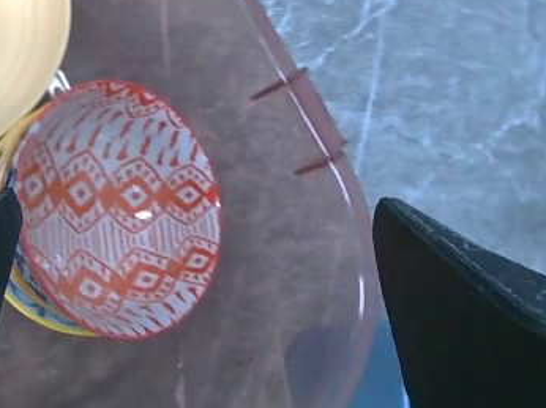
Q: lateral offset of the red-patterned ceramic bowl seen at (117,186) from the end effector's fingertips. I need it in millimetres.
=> 49 millimetres left
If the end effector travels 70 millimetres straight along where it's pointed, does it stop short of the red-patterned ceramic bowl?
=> Yes
